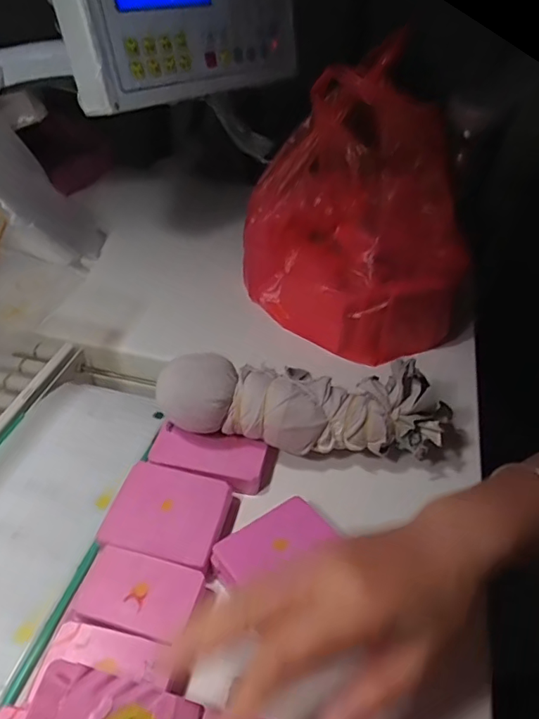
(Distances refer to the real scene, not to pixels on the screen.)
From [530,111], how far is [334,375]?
404mm

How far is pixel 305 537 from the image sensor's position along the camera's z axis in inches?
13.66

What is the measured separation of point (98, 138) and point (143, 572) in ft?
2.315

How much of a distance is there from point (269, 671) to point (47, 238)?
528 millimetres

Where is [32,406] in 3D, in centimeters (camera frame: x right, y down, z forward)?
(-20.7, 4.2, 45.1)

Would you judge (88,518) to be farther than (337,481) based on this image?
No

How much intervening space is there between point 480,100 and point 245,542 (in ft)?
1.767

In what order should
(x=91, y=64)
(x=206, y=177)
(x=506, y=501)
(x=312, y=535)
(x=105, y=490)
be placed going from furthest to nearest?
(x=206, y=177), (x=91, y=64), (x=105, y=490), (x=312, y=535), (x=506, y=501)

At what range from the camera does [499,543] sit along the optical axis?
0.275 m

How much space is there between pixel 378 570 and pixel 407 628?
27mm

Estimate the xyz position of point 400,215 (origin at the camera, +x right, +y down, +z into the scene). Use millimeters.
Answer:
(126, -138, 495)

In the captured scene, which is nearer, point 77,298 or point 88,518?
point 88,518

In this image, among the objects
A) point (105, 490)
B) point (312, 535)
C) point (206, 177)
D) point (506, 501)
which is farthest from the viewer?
point (206, 177)

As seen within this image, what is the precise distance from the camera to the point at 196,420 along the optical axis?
0.376 metres

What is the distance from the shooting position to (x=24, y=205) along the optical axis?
1.885 feet

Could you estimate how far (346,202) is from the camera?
51.1 cm

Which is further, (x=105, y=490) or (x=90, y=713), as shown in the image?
(x=105, y=490)

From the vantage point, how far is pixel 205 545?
13.51 inches

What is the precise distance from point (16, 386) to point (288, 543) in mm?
303

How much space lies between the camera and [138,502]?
36.8cm

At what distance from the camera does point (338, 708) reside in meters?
0.231

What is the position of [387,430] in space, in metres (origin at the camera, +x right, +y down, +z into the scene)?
(0.089, 0.054, 0.390)

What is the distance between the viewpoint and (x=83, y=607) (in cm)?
31.5
